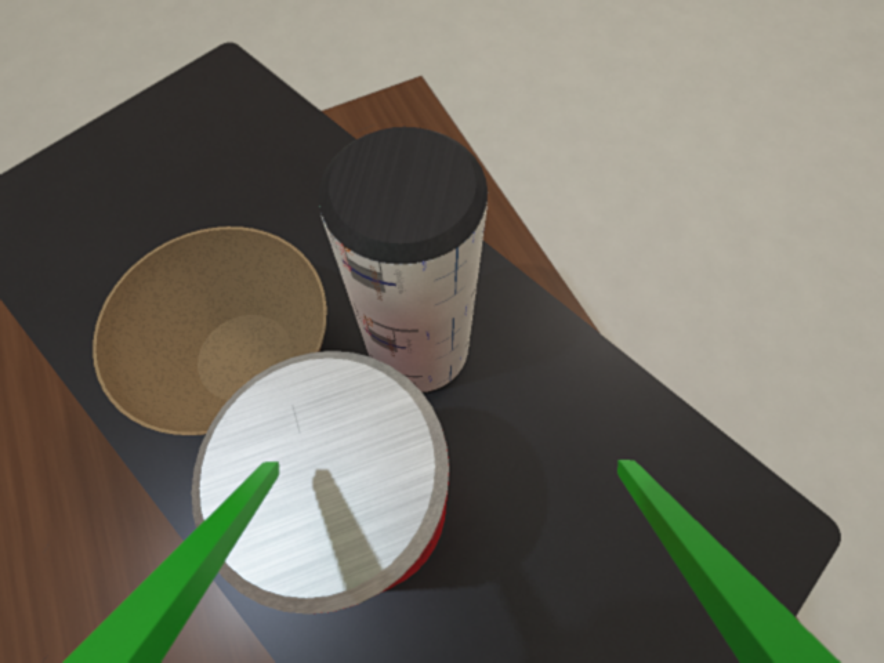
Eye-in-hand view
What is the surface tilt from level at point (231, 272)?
~57°
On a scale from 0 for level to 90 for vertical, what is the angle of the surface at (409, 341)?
~90°
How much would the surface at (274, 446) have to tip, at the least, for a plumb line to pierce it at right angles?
~0°
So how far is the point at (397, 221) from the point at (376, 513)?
~8 centimetres
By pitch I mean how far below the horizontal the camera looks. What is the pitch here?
~66°
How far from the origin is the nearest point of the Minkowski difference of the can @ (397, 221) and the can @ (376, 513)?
~2 centimetres
